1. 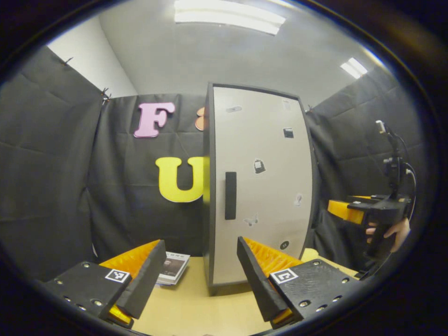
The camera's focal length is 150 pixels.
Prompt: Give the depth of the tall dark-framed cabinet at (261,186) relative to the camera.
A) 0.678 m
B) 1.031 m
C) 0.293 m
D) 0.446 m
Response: D

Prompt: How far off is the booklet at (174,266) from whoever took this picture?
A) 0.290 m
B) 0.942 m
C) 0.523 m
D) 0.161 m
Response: C

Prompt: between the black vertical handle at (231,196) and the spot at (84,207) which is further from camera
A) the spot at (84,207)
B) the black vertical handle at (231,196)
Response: A

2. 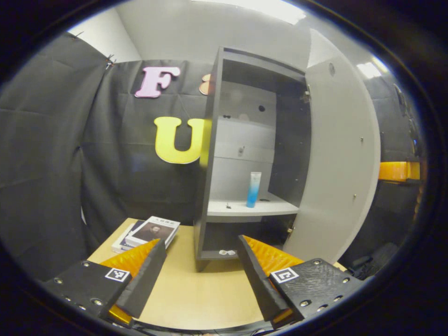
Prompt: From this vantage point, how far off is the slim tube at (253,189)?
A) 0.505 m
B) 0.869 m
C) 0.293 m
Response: A

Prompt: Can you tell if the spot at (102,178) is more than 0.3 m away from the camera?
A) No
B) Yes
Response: B

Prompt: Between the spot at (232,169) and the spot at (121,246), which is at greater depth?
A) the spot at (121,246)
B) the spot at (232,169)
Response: B

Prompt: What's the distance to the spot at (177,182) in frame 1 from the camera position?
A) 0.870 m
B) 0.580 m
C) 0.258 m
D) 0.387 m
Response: A

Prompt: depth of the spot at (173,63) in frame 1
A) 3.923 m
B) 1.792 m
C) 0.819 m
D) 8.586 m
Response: B

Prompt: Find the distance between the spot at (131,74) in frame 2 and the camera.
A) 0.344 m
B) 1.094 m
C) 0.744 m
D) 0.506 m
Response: C

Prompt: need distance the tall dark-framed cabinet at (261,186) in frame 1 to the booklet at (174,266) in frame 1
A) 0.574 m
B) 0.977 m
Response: A

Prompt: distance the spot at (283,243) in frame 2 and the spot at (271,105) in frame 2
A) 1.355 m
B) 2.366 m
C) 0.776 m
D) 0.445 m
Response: C

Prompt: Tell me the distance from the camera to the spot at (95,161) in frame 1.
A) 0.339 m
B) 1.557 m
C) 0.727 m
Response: C

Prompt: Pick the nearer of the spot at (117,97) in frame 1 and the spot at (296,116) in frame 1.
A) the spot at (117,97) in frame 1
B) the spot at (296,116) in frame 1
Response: B

